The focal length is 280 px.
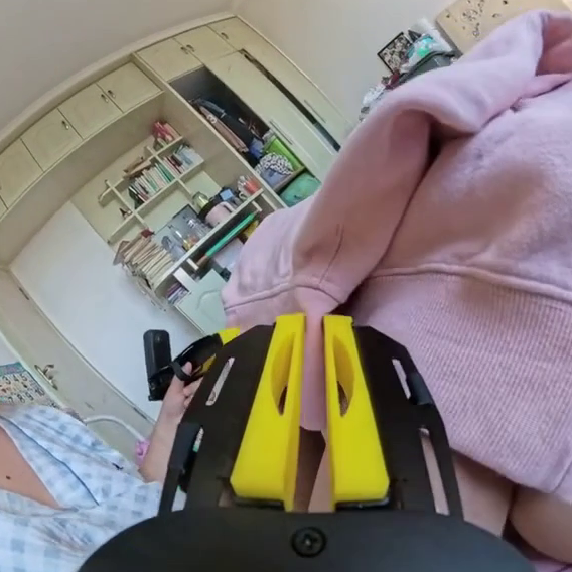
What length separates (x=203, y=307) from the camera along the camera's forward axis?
8.037 ft

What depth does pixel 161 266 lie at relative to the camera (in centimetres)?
239.4

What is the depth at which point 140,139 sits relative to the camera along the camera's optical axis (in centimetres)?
296.4

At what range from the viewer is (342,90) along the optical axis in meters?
2.856

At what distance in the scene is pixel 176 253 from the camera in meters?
2.575

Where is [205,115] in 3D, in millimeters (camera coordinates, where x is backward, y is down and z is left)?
(-2655, -1784, 847)

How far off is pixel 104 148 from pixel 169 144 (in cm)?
73.8

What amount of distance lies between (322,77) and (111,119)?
92.51 inches

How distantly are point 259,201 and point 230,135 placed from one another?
765 millimetres

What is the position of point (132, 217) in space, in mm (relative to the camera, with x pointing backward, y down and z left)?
(-2774, -761, 1630)

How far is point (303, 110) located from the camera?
9.694 feet

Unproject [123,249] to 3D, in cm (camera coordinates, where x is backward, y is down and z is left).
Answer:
(-234.5, -35.9, 146.2)

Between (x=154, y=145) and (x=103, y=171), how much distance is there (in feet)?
2.214

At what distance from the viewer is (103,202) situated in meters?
2.795

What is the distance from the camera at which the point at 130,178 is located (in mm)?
2830

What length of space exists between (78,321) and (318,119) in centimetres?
345.8

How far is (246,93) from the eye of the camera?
108.18 inches

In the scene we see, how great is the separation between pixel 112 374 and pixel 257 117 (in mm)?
3159
